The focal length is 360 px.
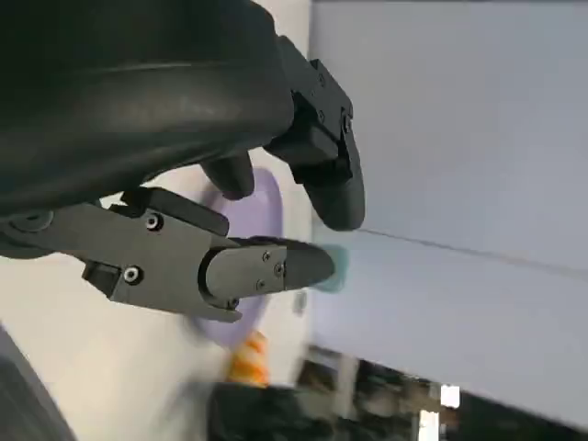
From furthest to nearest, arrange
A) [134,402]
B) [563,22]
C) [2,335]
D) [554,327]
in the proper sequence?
1. [554,327]
2. [563,22]
3. [134,402]
4. [2,335]

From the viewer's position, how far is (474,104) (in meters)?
0.518

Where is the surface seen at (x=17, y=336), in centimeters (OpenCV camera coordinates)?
(-15.0, 6.1, 19.1)

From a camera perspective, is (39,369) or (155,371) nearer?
(39,369)

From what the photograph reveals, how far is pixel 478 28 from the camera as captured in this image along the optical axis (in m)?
0.472

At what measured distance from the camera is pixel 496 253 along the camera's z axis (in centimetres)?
61.2

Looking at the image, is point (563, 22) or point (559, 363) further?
point (559, 363)

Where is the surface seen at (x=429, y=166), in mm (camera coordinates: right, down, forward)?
(212, -90, 587)

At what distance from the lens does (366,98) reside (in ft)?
1.875

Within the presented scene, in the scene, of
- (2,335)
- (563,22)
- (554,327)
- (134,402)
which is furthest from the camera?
(554,327)

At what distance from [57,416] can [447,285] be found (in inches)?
24.69

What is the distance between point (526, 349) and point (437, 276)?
22.1 centimetres

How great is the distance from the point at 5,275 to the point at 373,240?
23.34 inches

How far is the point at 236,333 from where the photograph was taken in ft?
1.432

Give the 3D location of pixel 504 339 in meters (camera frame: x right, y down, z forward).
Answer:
(0.393, 0.226, 0.685)

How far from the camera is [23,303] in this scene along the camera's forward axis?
190 mm

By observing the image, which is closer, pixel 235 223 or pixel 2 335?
pixel 2 335

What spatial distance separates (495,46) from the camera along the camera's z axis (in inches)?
18.66

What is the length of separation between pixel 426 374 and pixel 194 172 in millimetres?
726

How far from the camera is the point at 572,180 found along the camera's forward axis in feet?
1.691

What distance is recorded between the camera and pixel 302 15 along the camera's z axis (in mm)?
525

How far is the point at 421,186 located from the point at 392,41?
0.756ft

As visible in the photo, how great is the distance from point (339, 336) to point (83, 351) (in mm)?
696
